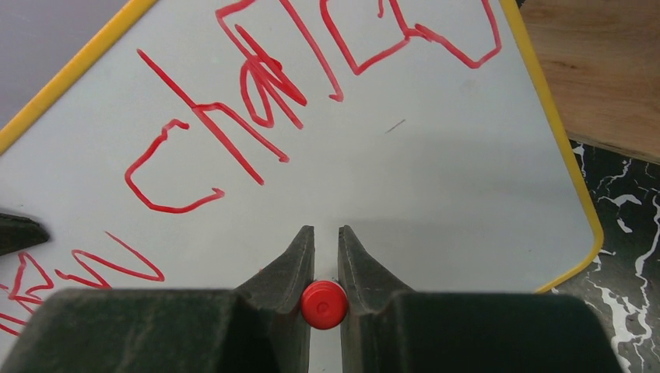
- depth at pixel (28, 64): 519 mm
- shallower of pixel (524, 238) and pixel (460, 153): pixel (460, 153)
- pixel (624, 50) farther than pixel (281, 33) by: 129 mm
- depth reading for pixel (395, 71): 154 mm
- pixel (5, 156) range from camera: 148 mm
